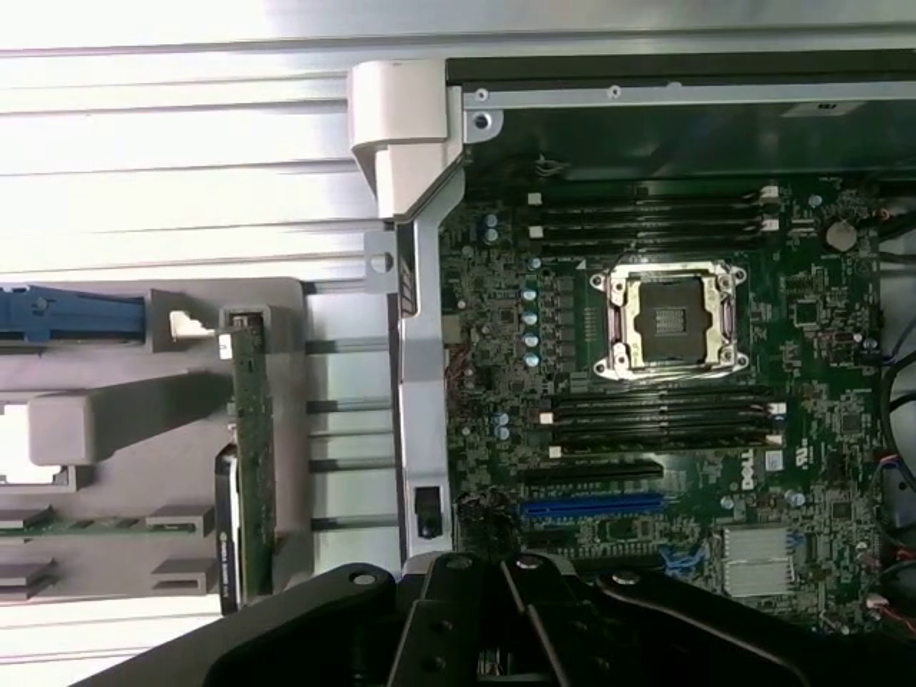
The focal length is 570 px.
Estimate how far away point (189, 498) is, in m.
0.371
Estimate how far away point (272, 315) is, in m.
0.334
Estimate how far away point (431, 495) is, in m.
0.212
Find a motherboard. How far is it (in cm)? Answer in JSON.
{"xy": [663, 357], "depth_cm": 36.1}
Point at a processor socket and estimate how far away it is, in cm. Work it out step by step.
Location: (673, 311)
Edge pixels: (608, 323), (736, 319)
Apparent size = sqrt((736 - 608)^2 + (323 - 319)^2) = 128 px
Actual size ≈ 8.3 cm
Distance = focal length * actual size / apparent size = 570 * 8.3 / 128 = 37.0 cm
